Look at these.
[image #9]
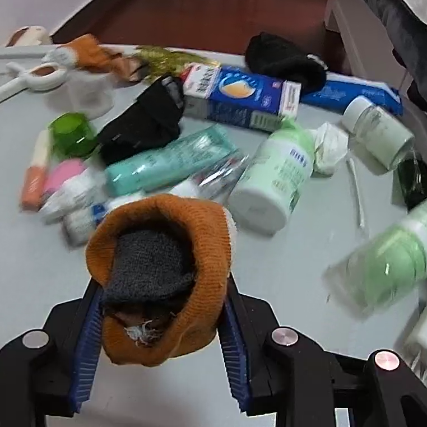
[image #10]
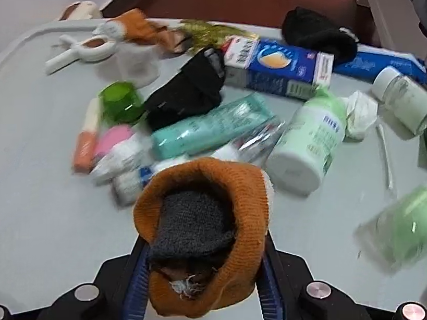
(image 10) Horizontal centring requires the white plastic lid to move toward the left.
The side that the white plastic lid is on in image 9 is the right.
